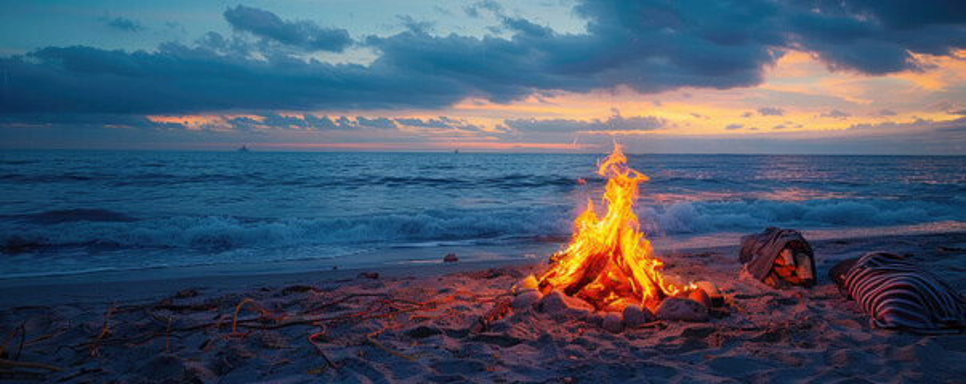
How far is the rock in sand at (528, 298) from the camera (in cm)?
525.6
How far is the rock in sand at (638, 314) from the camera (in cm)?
477.0
